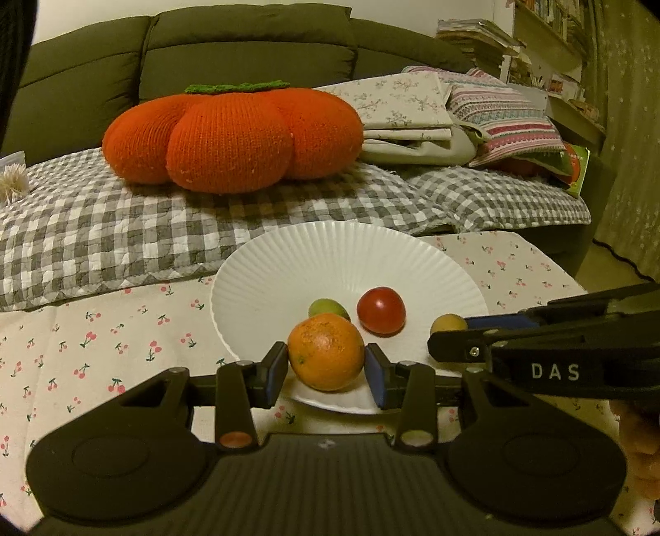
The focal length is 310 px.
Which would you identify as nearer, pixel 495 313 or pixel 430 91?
pixel 495 313

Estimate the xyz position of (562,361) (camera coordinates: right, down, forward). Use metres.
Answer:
(0.084, 0.030, 0.083)

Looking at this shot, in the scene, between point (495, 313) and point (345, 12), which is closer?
point (495, 313)

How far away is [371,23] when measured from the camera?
0.721m

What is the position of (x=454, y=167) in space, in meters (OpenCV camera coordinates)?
(0.244, -0.208, 0.522)

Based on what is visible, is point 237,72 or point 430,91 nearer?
point 430,91

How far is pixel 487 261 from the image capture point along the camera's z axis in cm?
34.6

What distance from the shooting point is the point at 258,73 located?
63.4 centimetres

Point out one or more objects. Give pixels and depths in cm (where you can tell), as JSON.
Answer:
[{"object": "cherry-print cloth", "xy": [103, 330], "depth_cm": 20.8}, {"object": "large orange pumpkin cushion", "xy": [231, 136], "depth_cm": 25.3}, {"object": "small green fruit", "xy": [327, 307]}, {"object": "white ribbed plate", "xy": [330, 256], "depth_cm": 29.1}, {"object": "checked quilt", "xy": [123, 222], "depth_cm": 25.5}, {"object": "red fruit", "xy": [381, 309], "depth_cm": 22.6}]

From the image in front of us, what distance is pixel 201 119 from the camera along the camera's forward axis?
250 mm

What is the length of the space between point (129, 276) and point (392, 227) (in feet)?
0.933

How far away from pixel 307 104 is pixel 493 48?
1049 mm

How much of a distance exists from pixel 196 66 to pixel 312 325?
771 mm

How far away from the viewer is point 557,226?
21.66 inches

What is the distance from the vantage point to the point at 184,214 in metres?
0.281

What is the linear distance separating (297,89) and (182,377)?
1.225ft

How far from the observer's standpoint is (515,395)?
0.071m

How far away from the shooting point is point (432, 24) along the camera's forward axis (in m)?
0.903
